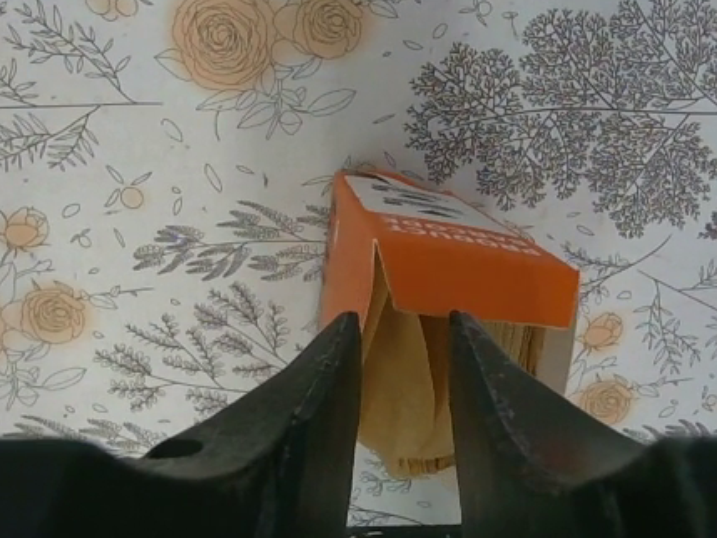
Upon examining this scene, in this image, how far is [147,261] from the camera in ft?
0.944

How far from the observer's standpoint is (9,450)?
0.116 feet

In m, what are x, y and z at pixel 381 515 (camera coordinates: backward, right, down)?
(-0.336, 0.012, 0.125)

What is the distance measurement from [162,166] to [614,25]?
196 mm

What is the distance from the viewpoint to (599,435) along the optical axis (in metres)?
0.078

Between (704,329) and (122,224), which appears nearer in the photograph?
(122,224)

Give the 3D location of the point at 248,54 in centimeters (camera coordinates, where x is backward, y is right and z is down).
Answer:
(-26.1, -4.4, -8.5)

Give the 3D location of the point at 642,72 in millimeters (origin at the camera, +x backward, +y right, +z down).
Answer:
(-267, 121, -83)

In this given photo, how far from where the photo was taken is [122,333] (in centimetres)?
29.8

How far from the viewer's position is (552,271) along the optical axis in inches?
6.90

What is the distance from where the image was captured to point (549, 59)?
0.264 m

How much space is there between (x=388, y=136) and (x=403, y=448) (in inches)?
5.30

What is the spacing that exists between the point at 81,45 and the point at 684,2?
24.4cm

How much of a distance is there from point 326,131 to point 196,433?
0.204 metres

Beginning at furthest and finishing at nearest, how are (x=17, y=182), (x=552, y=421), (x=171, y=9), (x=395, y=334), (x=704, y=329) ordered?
(x=704, y=329) > (x=17, y=182) > (x=171, y=9) > (x=395, y=334) > (x=552, y=421)

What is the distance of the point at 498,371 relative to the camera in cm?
10.4

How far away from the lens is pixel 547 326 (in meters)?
0.173

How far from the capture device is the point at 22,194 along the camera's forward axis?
0.277m

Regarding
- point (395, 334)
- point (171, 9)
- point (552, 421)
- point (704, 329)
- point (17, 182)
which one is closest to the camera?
point (552, 421)

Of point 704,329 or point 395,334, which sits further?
point 704,329

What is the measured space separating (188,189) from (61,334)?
3.47 inches

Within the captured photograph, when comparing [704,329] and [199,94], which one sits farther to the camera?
[704,329]

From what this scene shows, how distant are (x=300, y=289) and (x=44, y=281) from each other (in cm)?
10.9
